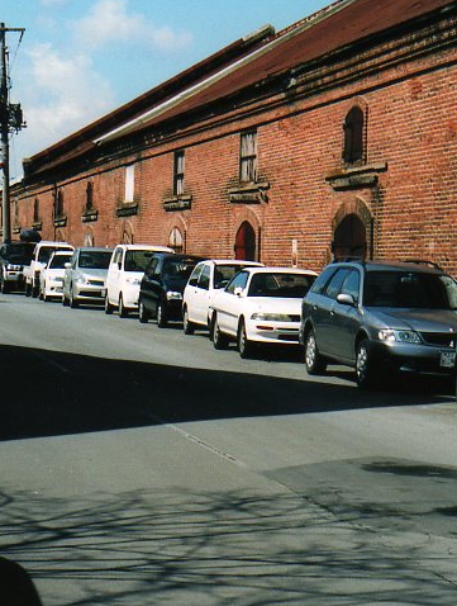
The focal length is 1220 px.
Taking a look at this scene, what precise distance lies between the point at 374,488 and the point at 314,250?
19486 mm

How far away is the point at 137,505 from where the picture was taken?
787 cm

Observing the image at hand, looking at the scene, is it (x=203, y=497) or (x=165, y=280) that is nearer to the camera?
(x=203, y=497)

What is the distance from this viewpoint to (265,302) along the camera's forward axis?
20.5 m

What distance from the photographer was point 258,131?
32142 millimetres

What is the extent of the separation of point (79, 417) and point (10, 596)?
6690 millimetres

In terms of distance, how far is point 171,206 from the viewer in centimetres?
3965

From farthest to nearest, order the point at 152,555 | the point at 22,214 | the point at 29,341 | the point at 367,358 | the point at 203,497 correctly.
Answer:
the point at 22,214 > the point at 29,341 > the point at 367,358 > the point at 203,497 > the point at 152,555

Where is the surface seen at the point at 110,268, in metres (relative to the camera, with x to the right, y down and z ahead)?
(-3.24, -0.96, 33.67)

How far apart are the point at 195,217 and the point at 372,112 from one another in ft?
43.1

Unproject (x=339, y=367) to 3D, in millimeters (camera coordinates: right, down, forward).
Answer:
(1767, 1014, 19341)

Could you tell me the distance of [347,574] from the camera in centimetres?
610

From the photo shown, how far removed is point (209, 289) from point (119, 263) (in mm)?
9087

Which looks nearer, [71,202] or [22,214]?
[71,202]

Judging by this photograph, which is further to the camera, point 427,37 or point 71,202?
point 71,202

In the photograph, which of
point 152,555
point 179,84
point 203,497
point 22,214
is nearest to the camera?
point 152,555

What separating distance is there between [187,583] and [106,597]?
0.44 m

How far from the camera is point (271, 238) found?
30.9 metres

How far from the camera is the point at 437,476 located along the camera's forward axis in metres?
9.31

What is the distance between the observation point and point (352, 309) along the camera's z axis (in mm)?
16514

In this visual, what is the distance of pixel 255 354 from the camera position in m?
20.7

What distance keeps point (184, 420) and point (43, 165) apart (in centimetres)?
5761

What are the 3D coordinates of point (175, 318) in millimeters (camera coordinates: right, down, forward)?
(-1242, 368, 28595)
